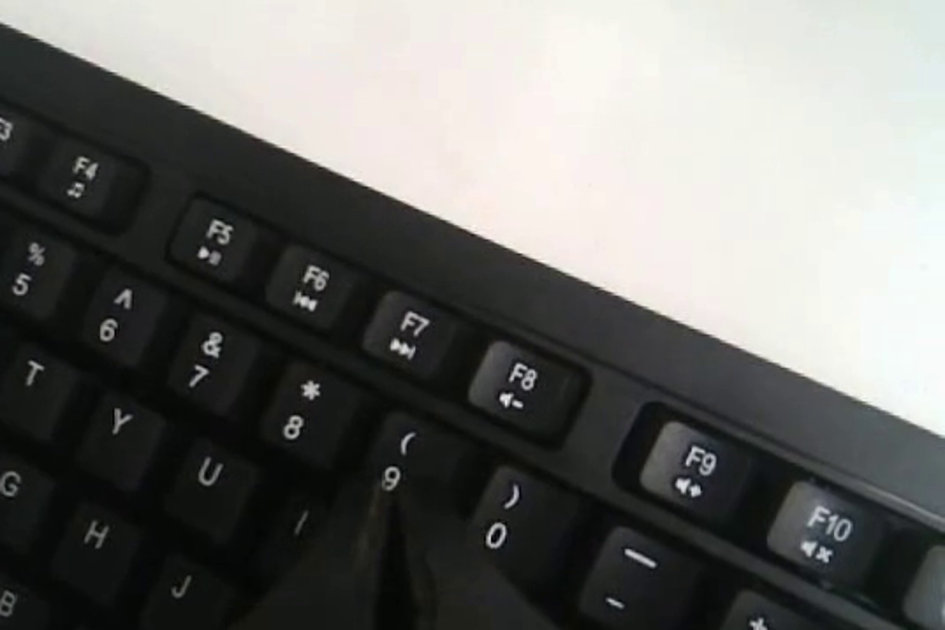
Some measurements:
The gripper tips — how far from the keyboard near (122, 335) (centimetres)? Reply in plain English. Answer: I estimate 6.8 cm.
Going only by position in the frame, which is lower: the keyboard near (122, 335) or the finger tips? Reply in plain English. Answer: In the frame, the finger tips appear lower than the keyboard near (122, 335).
